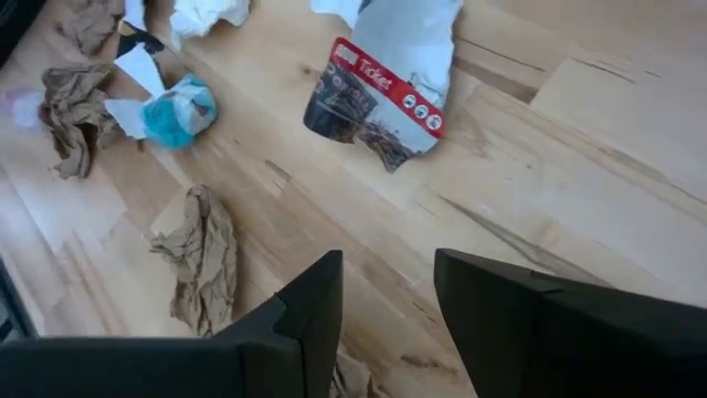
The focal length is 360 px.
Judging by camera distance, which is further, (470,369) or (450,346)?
(450,346)

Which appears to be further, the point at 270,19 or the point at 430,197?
the point at 270,19

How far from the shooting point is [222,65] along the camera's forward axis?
29.3 cm

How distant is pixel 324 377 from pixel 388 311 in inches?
5.23

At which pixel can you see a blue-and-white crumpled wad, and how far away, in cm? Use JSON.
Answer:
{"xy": [178, 111], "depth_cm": 26.1}

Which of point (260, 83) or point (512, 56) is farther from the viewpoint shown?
point (260, 83)

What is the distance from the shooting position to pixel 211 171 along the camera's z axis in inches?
10.74

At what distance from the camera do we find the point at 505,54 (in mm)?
211

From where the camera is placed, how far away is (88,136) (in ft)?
1.086

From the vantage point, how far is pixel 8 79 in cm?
41.3

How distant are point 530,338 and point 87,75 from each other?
0.411 meters

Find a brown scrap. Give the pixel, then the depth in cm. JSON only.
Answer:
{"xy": [204, 260], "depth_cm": 23.8}

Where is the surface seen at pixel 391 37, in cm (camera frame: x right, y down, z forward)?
(2.3, -10.3, 22.3)

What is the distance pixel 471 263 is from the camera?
91mm

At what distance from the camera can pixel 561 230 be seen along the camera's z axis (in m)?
0.183

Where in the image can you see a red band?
(387, 82)

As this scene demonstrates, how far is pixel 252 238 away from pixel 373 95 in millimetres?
126

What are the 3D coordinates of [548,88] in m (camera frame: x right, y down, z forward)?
(0.108, -0.063, 0.199)

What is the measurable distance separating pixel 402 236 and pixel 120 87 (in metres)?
0.305

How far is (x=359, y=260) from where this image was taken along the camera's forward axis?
0.217 metres
